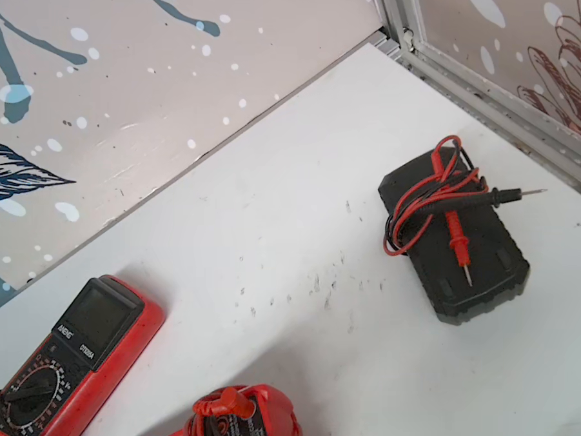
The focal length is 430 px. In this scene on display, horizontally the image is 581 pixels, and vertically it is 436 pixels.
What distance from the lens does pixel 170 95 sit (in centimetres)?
54.0

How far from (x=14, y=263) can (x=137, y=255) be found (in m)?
0.196

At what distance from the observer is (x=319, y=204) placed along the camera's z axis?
40.6 centimetres

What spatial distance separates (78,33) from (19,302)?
0.931ft

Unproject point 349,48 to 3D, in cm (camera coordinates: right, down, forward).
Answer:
(8.1, -20.7, 57.3)

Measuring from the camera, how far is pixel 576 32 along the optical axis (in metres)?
0.317

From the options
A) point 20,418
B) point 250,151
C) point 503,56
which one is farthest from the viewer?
point 250,151

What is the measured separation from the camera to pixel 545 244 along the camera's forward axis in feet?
0.938

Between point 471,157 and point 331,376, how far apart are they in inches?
8.11

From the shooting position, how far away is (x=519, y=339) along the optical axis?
10.19 inches

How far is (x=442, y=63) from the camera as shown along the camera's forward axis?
51.7 centimetres

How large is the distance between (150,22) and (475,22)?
34.5cm

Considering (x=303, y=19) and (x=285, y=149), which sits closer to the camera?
(x=285, y=149)

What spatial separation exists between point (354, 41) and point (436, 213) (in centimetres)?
35.5

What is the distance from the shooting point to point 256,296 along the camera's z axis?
0.377 metres

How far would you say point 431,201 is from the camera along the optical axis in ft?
0.936

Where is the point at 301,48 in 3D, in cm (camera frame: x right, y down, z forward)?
(1.8, -19.9, 55.9)

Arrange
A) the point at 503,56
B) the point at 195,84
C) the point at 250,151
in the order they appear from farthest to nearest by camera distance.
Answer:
1. the point at 195,84
2. the point at 250,151
3. the point at 503,56

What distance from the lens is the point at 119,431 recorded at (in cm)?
36.0

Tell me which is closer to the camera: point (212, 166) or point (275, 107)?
point (212, 166)

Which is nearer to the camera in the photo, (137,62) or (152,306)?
(152,306)

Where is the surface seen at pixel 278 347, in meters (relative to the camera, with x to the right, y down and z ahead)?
(-0.007, 0.094, 0.337)

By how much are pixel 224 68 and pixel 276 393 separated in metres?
0.391
